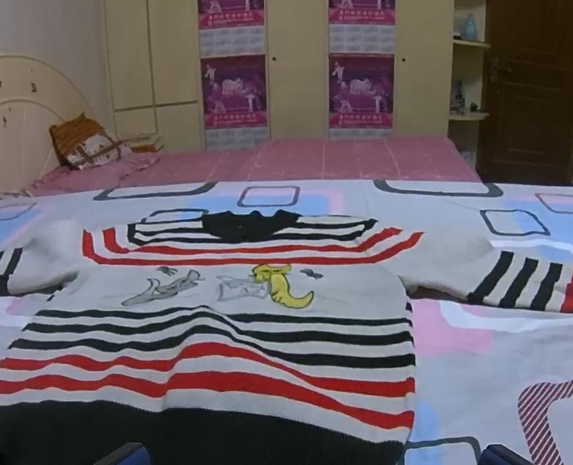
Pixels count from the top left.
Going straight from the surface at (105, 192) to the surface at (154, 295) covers 0.5 m.
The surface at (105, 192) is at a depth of 1.0 m.
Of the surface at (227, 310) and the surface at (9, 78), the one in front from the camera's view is the surface at (227, 310).
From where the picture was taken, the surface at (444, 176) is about 1.9 m away.
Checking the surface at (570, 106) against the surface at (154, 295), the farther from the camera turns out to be the surface at (570, 106).
